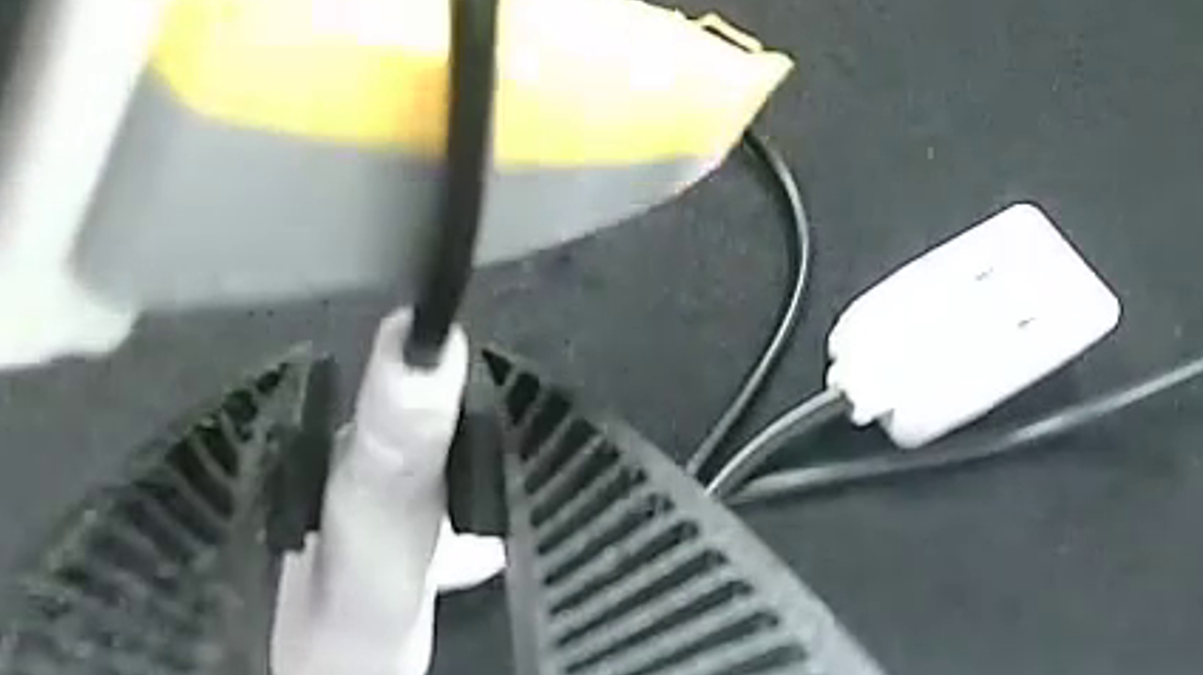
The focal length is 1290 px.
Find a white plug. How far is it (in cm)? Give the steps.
Position in the image: (1000, 304)
Edge pixels: (847, 399), (1080, 258)
Size in pixels = sqrt((1080 - 847)^2 + (399 - 258)^2) = 272 px
Real size: about 5.5 cm
Distance = focal length * real size / size in pixels = 1290 * 5.5 / 272 = 26.1 cm
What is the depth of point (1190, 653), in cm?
24.0
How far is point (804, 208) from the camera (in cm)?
27.8
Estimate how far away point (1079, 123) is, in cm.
29.9
